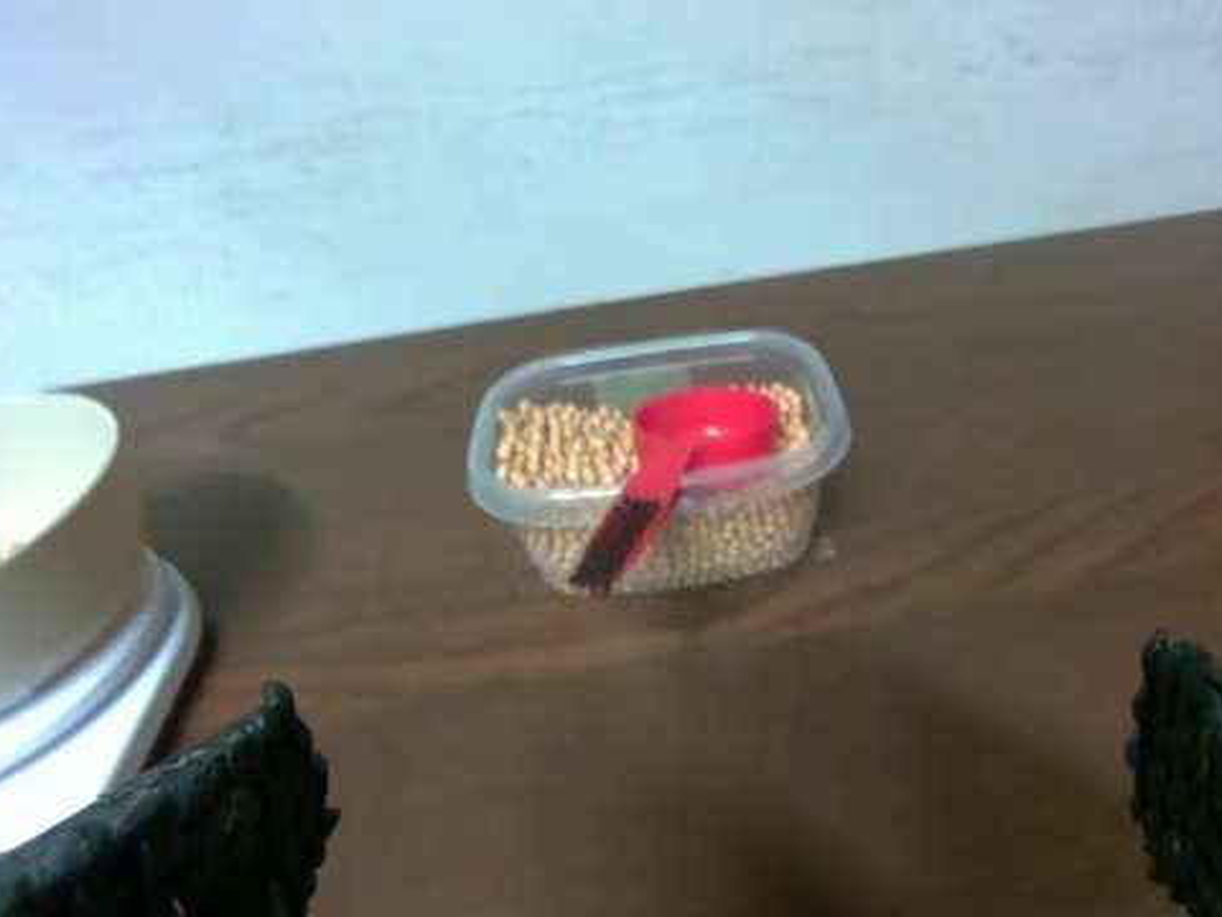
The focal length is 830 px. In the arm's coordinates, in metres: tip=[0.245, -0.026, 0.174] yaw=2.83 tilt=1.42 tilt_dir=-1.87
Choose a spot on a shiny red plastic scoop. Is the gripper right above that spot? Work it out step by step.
Shiny red plastic scoop: at (726, 411)
Spot straight below the gripper: below the image
Error right in the image ≈ 0.000 m
Error up in the image ≈ 0.271 m
Image right, in the arm's axes = (cos(yaw), sin(yaw)) = (cos(2.83), sin(2.83)) = (-0.952, 0.307)
Image up, in the arm's axes = (-sin(yaw), cos(yaw)) = (-0.307, -0.952)
Move = error right · image right + error up · image up = 0.000 · (-0.952, 0.307) + 0.271 · (-0.307, -0.952) = (-0.083, -0.258) m
New position = tip + move = (0.245, -0.026) + (-0.083, -0.258) = (0.162, -0.284) m
Distance to move = √((-0.083)² + (-0.258)²) = 0.271 m
Lined up (within 0.02 m)? 0.271 ≥ 0.02, so no
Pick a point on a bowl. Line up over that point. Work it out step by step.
Bowl: at (14, 492)
Spot straight below the gripper: below the image
Error right in the image ≈ -0.326 m
Error up in the image ≈ 0.238 m
Image right, in the arm's axes = (cos(yaw), sin(yaw)) = (cos(2.83), sin(2.83)) = (-0.952, 0.307)
Image up, in the arm's axes = (-sin(yaw), cos(yaw)) = (-0.307, -0.952)
Move = error right · image right + error up · image up = -0.326 · (-0.952, 0.307) + 0.238 · (-0.307, -0.952) = (0.237, -0.327) m
New position = tip + move = (0.245, -0.026) + (0.237, -0.327) = (0.482, -0.353) m
Distance to move = √(0.237² + (-0.327)²) = 0.404 m
Lined up to begin with (within 0.02 m)? 0.404 ≥ 0.02, so no
